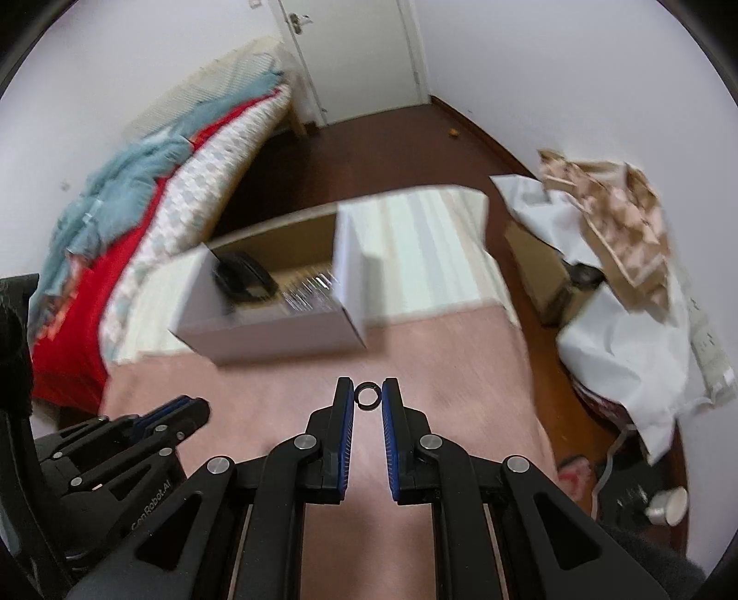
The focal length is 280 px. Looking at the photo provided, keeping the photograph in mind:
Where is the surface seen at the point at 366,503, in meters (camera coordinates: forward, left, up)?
(0.179, 0.000, -0.142)

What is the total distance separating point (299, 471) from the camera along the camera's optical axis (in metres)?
0.067

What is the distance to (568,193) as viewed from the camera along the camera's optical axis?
56.5 cm

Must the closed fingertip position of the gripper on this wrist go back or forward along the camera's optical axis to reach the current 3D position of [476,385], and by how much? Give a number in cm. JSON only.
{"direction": "forward", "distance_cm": 8.2}

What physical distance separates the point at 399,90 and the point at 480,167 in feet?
4.068

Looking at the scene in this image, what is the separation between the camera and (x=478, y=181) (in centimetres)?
107.4

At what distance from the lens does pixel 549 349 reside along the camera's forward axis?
624mm

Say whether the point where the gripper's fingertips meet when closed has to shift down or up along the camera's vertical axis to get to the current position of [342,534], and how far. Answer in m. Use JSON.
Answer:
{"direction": "down", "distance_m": 0.131}

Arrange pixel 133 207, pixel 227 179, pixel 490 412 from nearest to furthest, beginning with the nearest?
1. pixel 490 412
2. pixel 133 207
3. pixel 227 179

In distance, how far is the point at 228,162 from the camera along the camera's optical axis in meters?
0.740

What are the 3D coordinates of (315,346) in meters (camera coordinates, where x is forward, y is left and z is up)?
(0.251, 0.046, -0.029)

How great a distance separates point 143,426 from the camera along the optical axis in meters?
0.114

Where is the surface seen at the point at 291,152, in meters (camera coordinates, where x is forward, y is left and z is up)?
(1.715, 0.529, 1.130)

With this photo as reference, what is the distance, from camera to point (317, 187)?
1.311m

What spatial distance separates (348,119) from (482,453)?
2.393m

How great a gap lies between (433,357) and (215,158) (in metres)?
0.911

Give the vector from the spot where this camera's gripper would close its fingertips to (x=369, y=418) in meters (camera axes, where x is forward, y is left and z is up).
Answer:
(0.088, -0.001, -0.047)

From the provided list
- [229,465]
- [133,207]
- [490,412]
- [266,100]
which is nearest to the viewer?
[229,465]

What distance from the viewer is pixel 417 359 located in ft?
0.774

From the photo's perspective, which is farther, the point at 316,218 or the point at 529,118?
the point at 529,118

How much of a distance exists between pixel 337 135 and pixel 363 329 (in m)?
1.931

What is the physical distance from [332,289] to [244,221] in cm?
123.9

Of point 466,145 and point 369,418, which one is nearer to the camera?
point 369,418

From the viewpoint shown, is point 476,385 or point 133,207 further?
point 133,207

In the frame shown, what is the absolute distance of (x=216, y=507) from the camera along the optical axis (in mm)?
48

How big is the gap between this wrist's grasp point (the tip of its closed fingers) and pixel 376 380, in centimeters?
10.7

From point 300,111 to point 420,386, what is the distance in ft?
7.663
